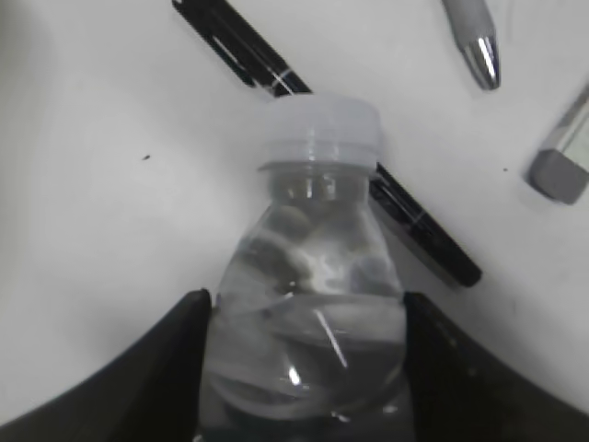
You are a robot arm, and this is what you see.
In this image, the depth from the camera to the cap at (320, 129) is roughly 4.9 inches.
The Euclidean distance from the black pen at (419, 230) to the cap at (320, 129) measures 2.0 inches.
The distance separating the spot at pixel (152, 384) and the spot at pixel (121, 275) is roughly 3.3 inches.
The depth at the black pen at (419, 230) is 5.8 inches.
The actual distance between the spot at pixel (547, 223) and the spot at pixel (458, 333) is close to 3.0 inches.
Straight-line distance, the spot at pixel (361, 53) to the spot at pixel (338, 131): 1.7 inches.
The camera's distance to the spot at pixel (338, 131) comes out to 4.9 inches.
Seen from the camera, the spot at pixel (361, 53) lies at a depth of 6.0 inches.
